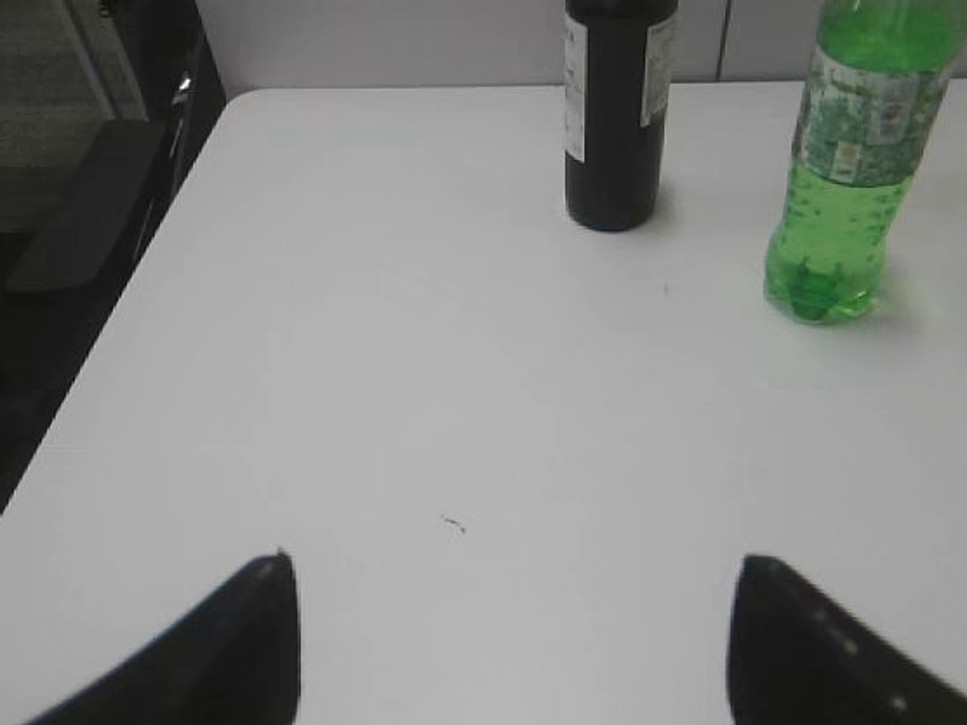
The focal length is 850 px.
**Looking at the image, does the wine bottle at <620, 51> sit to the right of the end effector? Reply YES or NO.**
YES.

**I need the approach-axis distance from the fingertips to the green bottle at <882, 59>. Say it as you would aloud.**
Two hundred seventy-three millimetres.

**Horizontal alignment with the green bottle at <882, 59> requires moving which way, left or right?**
Right.

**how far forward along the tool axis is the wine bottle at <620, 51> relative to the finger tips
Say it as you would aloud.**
Three hundred seventy-five millimetres.

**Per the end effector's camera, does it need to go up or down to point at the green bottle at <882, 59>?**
Up.

